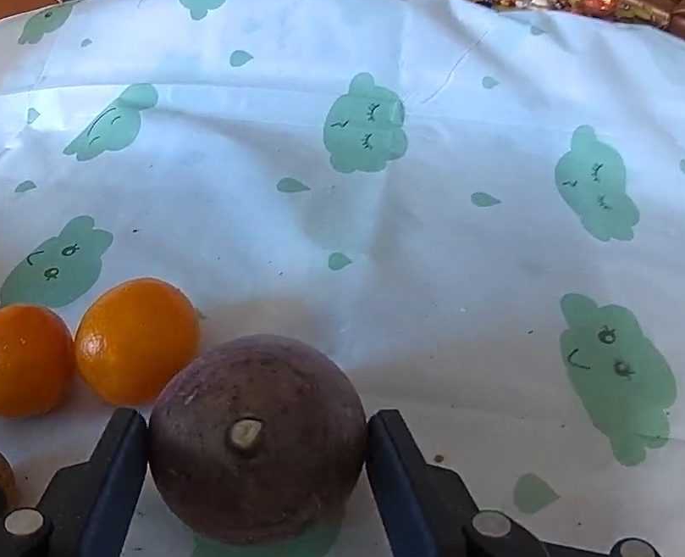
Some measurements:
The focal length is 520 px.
Prompt: Estimate depth: the point at (543, 361).
A) 325 mm
B) 161 mm
Response: B

Prompt: The point at (337, 342) to the point at (566, 243), how far?
A) 25 mm
B) 110 mm
C) 53 mm
D) 228 mm
Response: B

Prompt: Tell me the distance from the viewpoint to the point at (566, 243).
A) 324 mm
B) 205 mm
Response: B

Prompt: So how far away from us is the point at (598, 542) in this picture?
A) 65 mm
B) 118 mm
Response: B

Prompt: Where along the depth axis is the point at (201, 185), counting from the camera?
A) 230 mm
B) 385 mm
C) 644 mm
Response: A

Prompt: I want to know how far the point at (337, 342) is from the camera.
A) 639 mm
B) 167 mm
C) 1247 mm
D) 327 mm
Response: B

